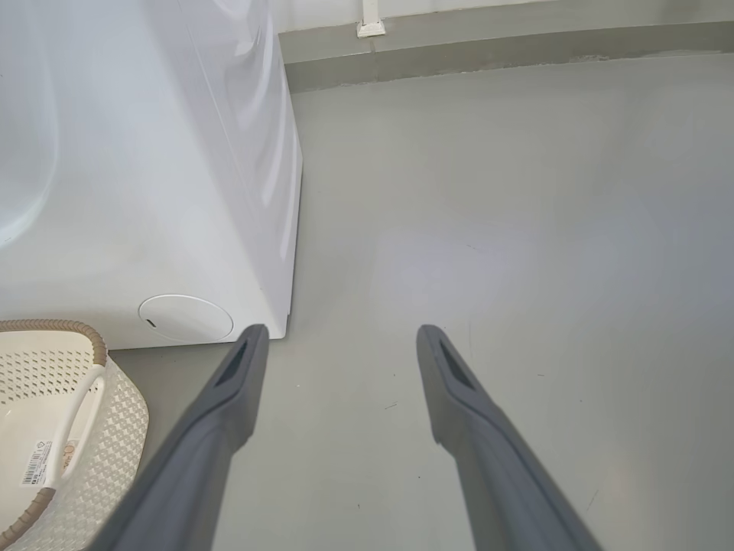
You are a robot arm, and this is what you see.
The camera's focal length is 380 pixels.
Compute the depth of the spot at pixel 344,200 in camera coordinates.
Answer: roughly 0.657 m
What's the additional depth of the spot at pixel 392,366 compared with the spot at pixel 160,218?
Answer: roughly 0.152 m
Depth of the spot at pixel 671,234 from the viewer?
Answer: roughly 0.559 m
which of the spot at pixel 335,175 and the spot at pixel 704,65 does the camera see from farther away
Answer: the spot at pixel 704,65
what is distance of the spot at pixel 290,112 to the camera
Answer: roughly 0.592 m
